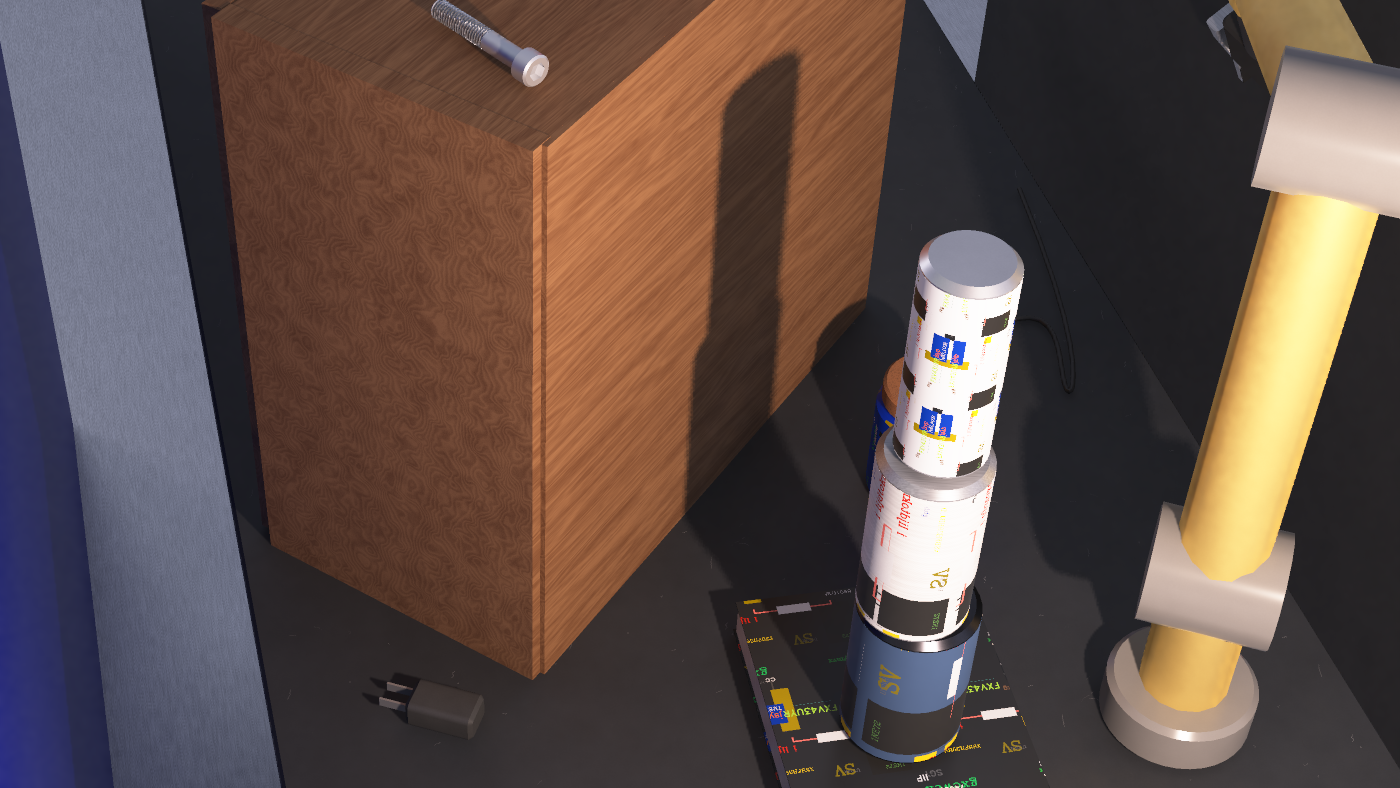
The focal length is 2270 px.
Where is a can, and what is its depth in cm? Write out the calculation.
Position in the image: (907, 689)
Edges: (846, 661), (968, 679)
Size in pixels = sqrt((968 - 846)^2 + (679 - 661)^2) = 123 px
Actual size ≈ 7.2 cm
Depth = focal length * actual size / size in pixels = 2270 * 7.2 / 123 = 132.9 cm
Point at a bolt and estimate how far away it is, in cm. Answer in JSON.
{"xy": [494, 44], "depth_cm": 119.6}
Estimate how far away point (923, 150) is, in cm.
186.4
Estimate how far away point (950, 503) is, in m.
1.209
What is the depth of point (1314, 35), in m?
1.215
